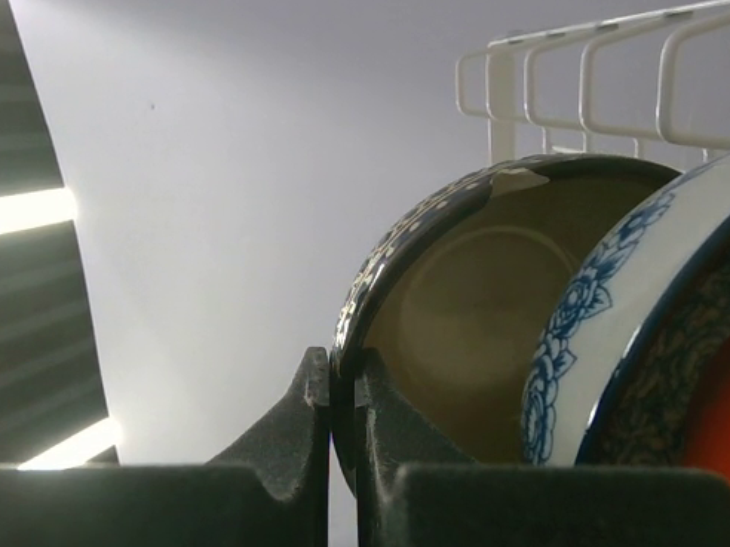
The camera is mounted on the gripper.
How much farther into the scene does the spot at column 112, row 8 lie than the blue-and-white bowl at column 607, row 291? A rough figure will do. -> 594 mm
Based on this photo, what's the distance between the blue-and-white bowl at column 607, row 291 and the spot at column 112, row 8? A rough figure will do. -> 761 mm
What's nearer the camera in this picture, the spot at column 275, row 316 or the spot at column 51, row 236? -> the spot at column 275, row 316
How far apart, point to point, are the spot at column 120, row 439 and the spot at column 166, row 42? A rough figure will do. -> 642 mm
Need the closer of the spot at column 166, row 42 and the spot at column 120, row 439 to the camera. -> the spot at column 166, row 42
